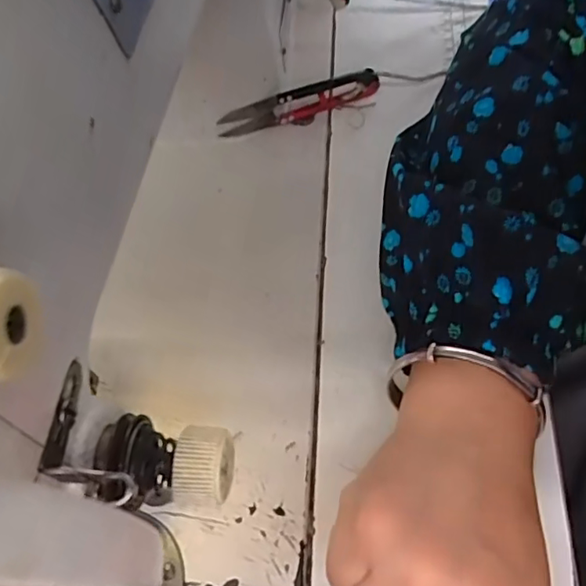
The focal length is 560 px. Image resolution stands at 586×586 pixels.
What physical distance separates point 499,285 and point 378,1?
248 mm

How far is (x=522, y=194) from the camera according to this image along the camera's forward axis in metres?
0.25

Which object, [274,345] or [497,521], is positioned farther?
[274,345]

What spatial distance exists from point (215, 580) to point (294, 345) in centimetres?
11.6

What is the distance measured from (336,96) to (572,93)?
152 millimetres

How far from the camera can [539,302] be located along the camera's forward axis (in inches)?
8.81

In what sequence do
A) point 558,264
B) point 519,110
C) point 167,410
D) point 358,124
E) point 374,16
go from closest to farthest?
point 558,264 < point 519,110 < point 167,410 < point 358,124 < point 374,16

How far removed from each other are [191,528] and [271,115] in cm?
24.1

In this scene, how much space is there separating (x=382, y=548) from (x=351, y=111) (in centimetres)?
26.9

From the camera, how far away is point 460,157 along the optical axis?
0.844 feet

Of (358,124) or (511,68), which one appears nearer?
(511,68)

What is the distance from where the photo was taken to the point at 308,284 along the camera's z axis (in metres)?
0.31

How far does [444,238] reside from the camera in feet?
0.77

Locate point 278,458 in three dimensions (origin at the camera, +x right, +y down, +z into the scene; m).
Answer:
(-0.007, 0.079, 0.267)

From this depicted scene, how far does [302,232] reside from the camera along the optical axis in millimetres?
325

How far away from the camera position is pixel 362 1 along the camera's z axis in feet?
1.26

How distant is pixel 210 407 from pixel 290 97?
192 mm

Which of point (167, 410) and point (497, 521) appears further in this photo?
point (167, 410)

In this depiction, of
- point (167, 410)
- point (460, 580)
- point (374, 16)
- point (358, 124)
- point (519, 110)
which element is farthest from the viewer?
point (374, 16)

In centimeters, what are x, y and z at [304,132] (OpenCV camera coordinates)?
(0.7, -10.3, 35.8)

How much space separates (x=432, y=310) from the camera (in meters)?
0.23

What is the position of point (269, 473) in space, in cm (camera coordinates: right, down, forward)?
(-1.1, 8.5, 26.3)

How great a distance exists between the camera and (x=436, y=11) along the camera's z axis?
385 mm
